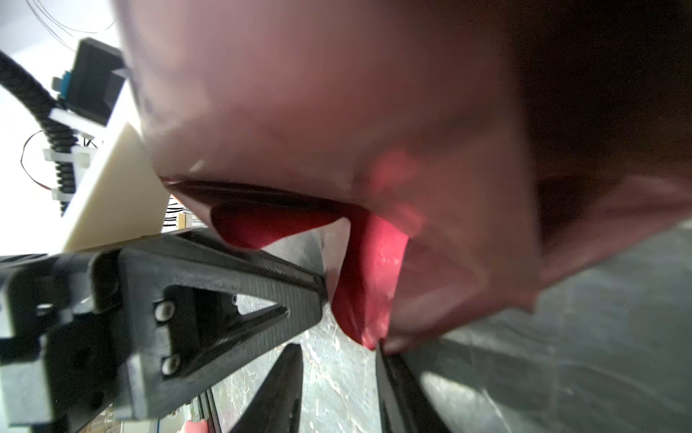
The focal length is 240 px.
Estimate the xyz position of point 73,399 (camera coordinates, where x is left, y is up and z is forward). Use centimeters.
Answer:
(9.2, -6.0, 8.4)

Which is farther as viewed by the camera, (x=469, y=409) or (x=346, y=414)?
(x=346, y=414)

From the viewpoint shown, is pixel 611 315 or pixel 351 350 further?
pixel 351 350

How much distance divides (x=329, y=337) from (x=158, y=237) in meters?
0.091

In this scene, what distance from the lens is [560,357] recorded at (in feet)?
0.193

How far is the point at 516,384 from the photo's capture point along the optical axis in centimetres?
6.5

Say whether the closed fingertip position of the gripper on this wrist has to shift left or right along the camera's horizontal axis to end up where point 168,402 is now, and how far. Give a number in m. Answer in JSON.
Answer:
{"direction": "left", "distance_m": 0.067}

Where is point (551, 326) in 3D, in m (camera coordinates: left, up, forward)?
(-0.053, -0.026, 0.060)

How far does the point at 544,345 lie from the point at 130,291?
5.21 inches

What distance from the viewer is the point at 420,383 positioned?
0.283ft

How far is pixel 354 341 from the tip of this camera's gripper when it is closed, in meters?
0.013

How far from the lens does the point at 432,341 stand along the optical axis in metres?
0.084

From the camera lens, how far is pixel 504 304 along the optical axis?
68 mm

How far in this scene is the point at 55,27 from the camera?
448 millimetres

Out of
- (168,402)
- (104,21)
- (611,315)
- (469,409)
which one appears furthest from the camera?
(104,21)

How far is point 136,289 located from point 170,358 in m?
0.029

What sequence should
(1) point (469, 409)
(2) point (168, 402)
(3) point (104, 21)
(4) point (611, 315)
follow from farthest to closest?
(3) point (104, 21)
(2) point (168, 402)
(1) point (469, 409)
(4) point (611, 315)

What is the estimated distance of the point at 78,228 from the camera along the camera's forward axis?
94mm

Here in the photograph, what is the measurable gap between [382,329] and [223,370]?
2.65 inches

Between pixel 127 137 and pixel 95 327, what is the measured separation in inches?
2.69

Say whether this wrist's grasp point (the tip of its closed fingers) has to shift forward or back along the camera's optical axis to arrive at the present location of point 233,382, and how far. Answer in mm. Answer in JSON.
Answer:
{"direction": "forward", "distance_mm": 136}

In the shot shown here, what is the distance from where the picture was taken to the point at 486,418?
0.070m

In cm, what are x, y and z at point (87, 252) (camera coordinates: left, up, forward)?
(9.1, -1.2, 8.7)

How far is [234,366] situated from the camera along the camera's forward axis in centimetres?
10.1

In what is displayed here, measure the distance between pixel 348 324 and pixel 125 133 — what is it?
0.118 m

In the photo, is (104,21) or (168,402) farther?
(104,21)

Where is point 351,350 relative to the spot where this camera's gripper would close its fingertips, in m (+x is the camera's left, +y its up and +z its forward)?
(-0.005, -0.008, 0.018)
